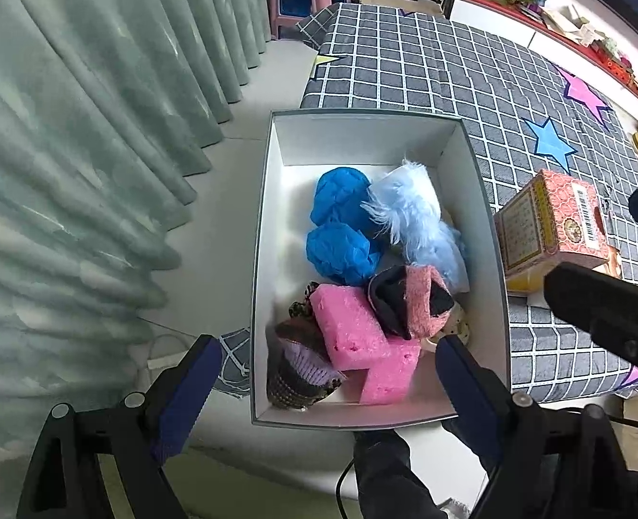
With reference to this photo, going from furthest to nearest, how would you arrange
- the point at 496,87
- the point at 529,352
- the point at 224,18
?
the point at 224,18 > the point at 496,87 > the point at 529,352

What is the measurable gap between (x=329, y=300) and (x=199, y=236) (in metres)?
0.837

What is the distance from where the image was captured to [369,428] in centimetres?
18.0

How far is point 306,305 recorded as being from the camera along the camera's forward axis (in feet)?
0.928

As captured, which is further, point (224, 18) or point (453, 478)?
point (224, 18)

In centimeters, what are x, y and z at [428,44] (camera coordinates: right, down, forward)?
(21.7, -43.2, 44.6)

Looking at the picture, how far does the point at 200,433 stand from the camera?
73.3 cm

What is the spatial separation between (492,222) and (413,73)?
0.344 metres

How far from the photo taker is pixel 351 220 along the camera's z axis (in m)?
0.280

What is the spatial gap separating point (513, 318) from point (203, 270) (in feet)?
2.866

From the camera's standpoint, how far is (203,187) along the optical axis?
3.287ft

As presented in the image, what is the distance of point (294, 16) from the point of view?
1.111 meters

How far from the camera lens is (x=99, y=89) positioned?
41.9 centimetres

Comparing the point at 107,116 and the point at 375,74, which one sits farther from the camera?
the point at 107,116

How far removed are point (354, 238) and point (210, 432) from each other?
0.806m

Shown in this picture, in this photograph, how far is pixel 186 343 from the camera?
33.40 inches

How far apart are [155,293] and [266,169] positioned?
793mm

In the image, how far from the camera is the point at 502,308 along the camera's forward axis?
207 millimetres

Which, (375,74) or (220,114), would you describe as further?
(220,114)

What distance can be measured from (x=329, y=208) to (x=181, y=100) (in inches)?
31.48

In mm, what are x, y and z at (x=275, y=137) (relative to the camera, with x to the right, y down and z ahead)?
(-47, -129, 291)

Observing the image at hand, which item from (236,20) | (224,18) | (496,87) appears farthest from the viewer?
(236,20)

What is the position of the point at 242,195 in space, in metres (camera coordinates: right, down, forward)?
(-0.269, -0.221, 0.991)
